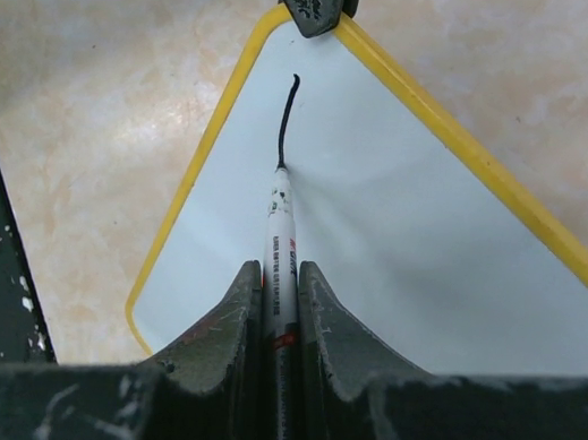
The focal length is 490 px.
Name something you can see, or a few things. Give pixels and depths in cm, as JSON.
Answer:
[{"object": "marker", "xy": [279, 223], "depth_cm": 15.3}]

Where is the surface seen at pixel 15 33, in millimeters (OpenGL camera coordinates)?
(-239, 160, -414)

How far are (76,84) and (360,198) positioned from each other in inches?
12.82

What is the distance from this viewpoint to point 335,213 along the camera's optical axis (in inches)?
7.19

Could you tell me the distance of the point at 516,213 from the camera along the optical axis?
140mm

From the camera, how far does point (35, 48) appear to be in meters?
0.41

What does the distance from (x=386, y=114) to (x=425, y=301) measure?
68 millimetres

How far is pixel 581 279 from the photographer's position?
13.5cm

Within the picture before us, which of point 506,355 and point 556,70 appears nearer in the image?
point 506,355

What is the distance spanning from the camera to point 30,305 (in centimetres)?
38.5

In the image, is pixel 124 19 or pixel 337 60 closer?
pixel 337 60

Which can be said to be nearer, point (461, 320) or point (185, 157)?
point (461, 320)

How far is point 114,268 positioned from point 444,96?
0.947 ft

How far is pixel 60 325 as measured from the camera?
1.255 feet

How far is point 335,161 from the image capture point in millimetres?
173

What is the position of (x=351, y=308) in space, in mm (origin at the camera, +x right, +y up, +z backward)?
(23, -35, -197)

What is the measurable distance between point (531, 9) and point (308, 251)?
31.0cm

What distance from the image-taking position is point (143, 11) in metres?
0.41
